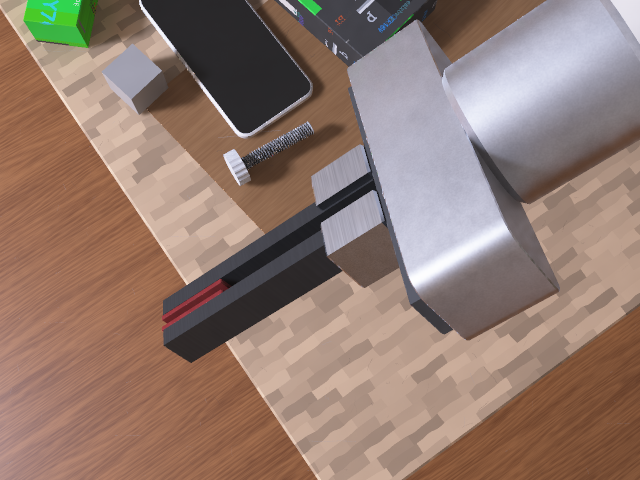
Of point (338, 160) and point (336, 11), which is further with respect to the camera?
point (336, 11)

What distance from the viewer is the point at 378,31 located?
694 millimetres

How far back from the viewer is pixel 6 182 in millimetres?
1550

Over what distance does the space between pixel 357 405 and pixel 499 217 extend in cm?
41.5

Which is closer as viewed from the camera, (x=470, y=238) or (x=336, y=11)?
(x=470, y=238)

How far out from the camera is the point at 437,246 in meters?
0.28

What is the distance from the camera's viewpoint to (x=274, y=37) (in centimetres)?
72.3

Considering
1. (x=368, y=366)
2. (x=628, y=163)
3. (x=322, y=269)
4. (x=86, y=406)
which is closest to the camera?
(x=322, y=269)

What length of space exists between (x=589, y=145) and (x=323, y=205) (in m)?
0.11

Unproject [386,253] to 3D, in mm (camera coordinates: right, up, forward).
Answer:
(26, -5, 332)

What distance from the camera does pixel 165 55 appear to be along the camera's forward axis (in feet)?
2.39

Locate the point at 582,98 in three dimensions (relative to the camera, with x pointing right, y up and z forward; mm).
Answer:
(89, 48, 289)

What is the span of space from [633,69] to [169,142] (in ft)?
1.59

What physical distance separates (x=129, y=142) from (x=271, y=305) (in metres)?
0.39

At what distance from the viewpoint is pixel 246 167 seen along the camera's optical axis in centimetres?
68.9

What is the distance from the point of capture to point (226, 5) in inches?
28.70

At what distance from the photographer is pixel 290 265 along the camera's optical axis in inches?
13.61
